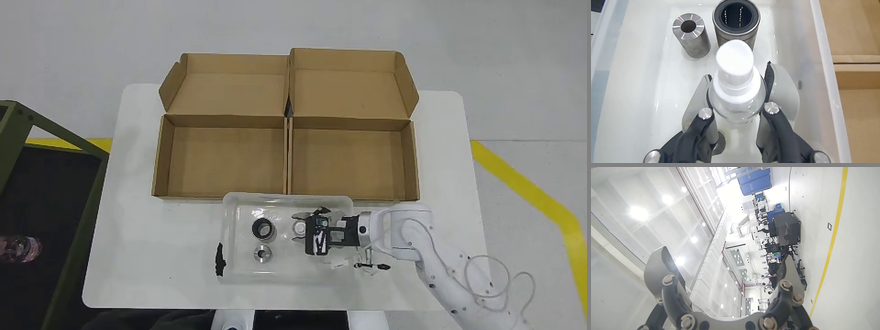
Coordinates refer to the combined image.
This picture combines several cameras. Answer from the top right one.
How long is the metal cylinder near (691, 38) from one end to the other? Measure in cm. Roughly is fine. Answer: 6 centimetres
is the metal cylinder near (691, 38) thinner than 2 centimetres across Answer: no
